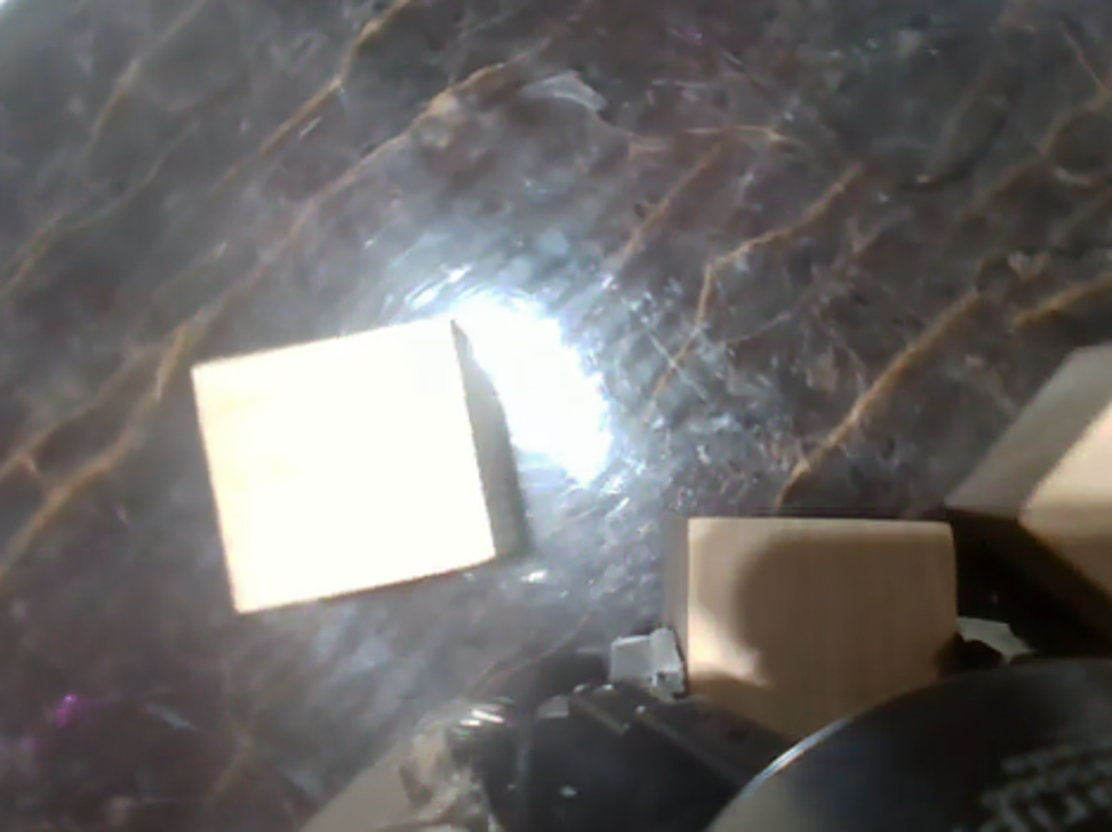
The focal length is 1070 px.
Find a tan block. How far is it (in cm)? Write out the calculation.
Position in the image: (335, 416)
Edge pixels: (215, 489), (476, 440)
Span in the image = √((476 - 215)² + (489 - 440)²) = 266 px
Real span ≈ 5.0 cm
Distance = focal length · real span / span in the image = 1070 · 5.0 / 266 = 20.1 cm
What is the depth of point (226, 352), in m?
0.254
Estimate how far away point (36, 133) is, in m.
0.256
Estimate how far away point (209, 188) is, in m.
0.256
